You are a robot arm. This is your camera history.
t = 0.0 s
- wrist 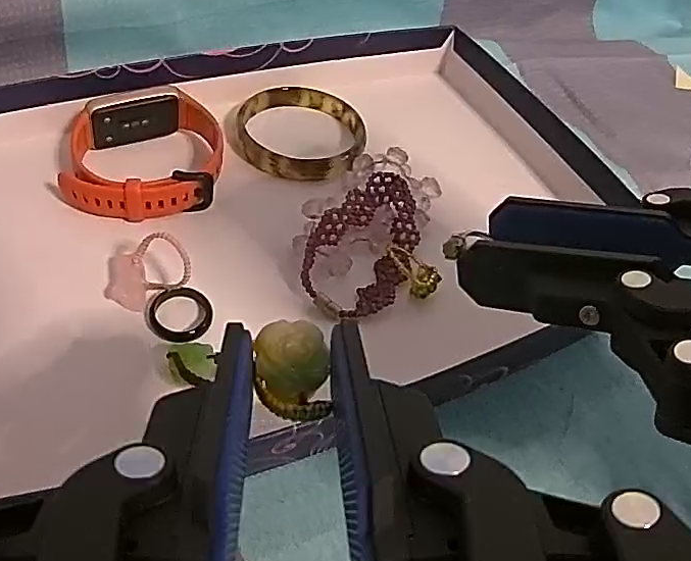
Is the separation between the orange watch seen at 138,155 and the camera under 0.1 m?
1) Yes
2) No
2
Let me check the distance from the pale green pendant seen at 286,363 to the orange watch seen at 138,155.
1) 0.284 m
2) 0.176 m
2
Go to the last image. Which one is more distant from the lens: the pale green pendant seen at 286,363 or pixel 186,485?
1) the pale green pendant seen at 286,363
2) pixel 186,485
1
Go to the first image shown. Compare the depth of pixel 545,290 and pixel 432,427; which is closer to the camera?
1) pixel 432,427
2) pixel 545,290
1
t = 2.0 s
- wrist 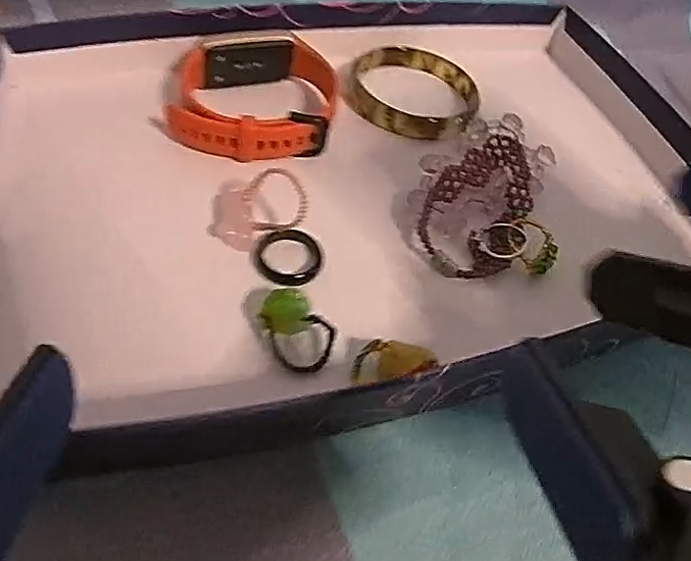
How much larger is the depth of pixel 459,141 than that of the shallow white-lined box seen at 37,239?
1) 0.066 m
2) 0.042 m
1
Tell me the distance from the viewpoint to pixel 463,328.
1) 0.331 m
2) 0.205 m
2
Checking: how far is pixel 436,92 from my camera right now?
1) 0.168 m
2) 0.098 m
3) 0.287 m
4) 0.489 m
3
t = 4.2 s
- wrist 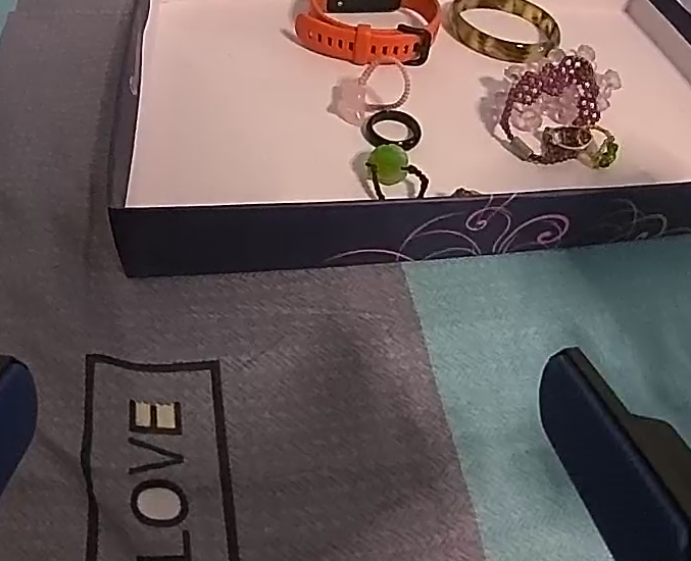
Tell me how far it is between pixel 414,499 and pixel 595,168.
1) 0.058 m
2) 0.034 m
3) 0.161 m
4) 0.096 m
3
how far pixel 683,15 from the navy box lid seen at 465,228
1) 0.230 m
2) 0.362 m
1
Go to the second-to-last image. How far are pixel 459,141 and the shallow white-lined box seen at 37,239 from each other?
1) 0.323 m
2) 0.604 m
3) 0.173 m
3
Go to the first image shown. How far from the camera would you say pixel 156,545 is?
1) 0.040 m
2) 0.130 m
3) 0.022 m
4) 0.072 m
4
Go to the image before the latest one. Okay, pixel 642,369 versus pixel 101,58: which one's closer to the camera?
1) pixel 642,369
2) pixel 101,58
1
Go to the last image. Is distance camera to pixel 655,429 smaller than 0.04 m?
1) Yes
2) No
2
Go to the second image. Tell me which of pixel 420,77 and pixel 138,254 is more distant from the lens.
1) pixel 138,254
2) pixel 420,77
2
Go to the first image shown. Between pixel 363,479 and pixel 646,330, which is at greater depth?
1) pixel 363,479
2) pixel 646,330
2
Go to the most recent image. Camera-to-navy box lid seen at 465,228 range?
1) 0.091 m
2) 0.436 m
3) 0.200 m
3
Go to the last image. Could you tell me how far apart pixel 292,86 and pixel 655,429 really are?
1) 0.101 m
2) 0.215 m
2
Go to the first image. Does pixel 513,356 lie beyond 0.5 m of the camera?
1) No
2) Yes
1
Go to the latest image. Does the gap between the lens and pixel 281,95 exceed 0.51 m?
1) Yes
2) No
2
